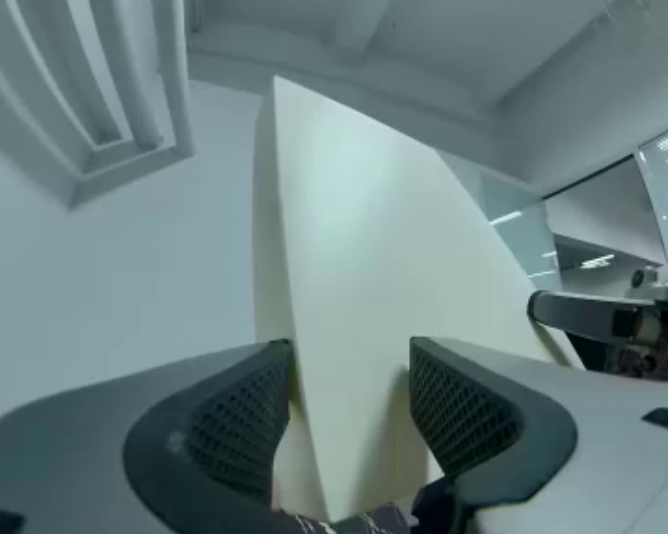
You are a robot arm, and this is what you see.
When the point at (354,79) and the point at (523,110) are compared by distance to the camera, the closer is the point at (354,79).
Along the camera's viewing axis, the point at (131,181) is 1.26 m out.
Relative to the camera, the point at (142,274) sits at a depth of 1.23 m.
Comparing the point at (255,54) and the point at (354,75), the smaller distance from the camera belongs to the point at (255,54).
